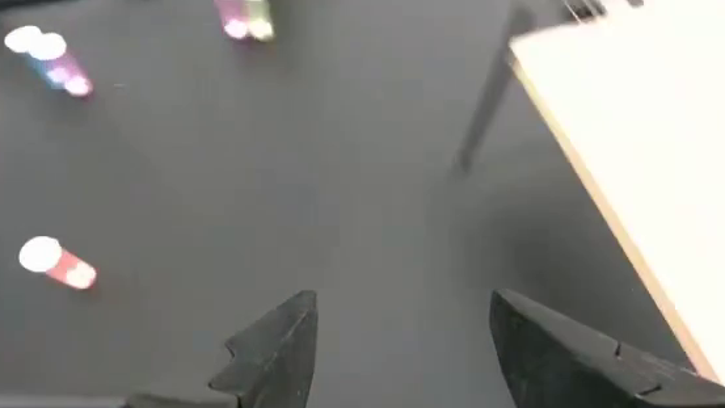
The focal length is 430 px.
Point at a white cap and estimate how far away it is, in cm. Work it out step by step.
Position in the image: (41, 251)
Endpoints: (24, 245), (57, 262)
Apparent size = √((57 - 24)² + (262 - 245)²) = 37 px
Real size ≈ 2.9 cm
Distance = focal length × real size / apparent size = 430 × 2.9 / 37 = 33.7 cm
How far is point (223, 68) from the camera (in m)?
0.48
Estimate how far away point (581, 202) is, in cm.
41.7
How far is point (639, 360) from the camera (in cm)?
6.8
